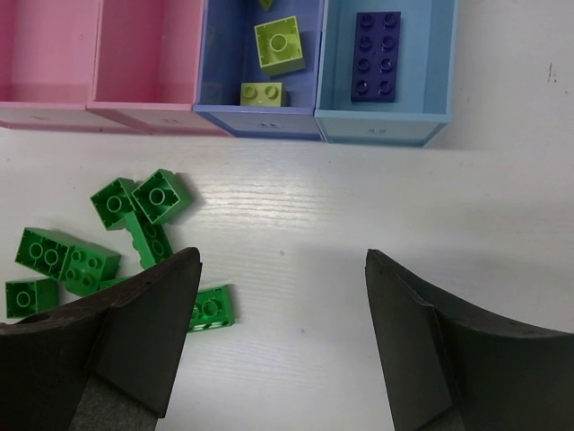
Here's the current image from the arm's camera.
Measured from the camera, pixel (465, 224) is 0.253m away.
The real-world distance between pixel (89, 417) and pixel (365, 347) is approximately 0.221m.
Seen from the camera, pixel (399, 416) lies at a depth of 0.102m.
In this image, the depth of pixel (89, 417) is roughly 0.075m.
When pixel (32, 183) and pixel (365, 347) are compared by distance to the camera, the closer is pixel (365, 347).
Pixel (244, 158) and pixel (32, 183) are 0.203m apart.
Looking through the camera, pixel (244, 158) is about 0.283m away.
